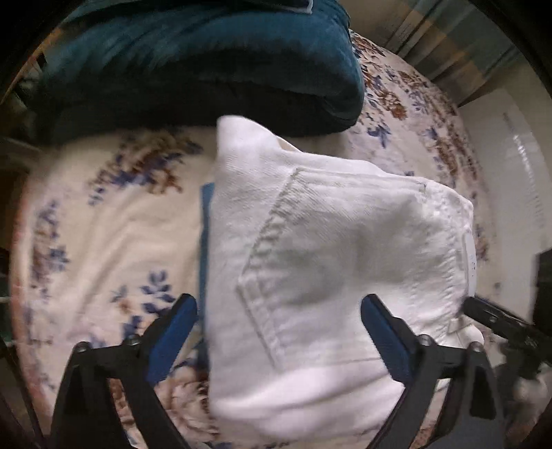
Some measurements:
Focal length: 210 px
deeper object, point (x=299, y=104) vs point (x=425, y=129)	point (x=425, y=129)
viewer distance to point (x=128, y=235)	33 centimeters
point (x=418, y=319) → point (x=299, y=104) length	38 centimeters
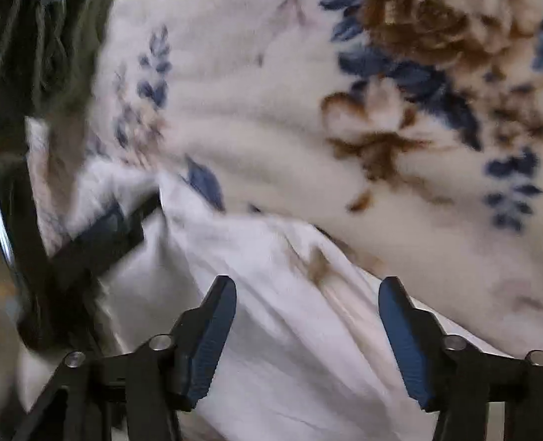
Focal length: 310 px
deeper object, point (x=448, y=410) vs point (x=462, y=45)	point (x=462, y=45)
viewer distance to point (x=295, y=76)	15 centimeters
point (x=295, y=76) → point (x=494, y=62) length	10 centimeters
